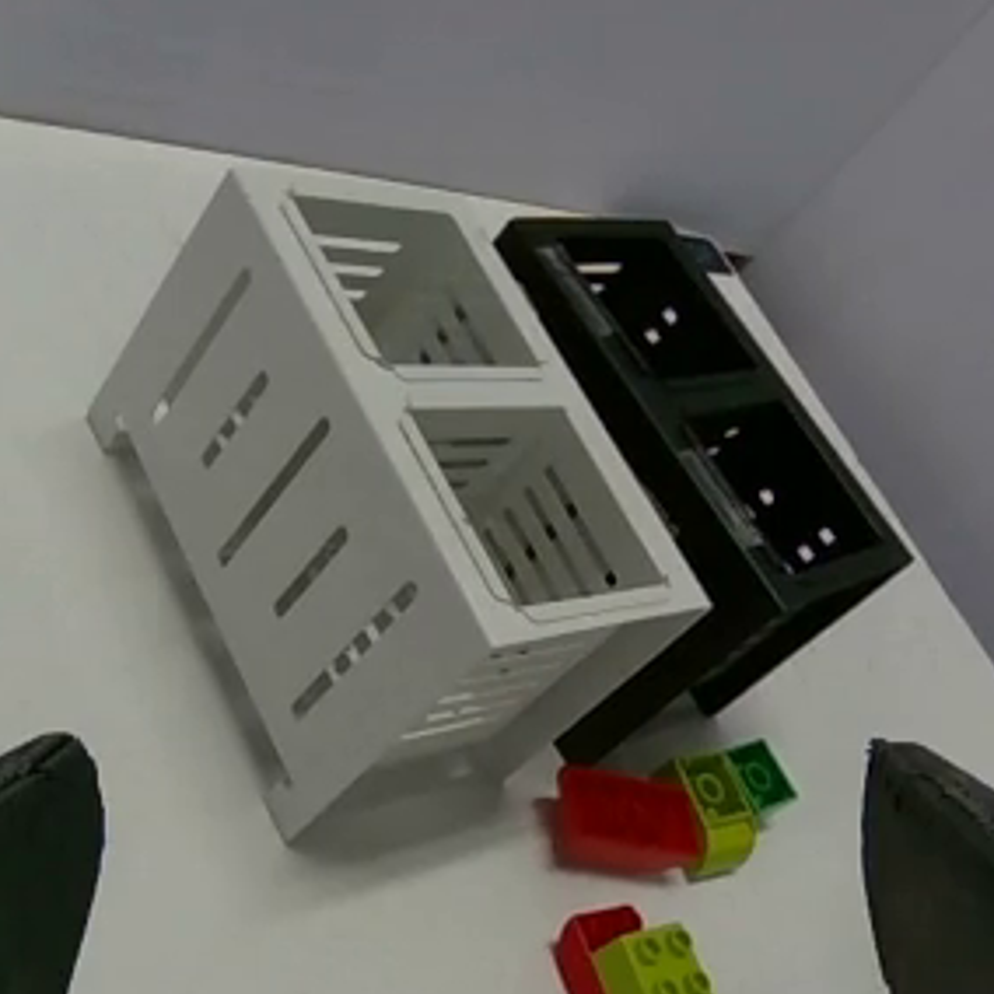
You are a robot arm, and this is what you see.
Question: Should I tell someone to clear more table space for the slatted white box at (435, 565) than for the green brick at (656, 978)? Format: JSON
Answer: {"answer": "yes"}

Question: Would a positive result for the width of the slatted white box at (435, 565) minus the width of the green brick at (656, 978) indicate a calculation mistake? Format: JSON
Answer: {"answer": "no"}

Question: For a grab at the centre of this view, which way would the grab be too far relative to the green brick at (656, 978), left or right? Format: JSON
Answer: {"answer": "left"}

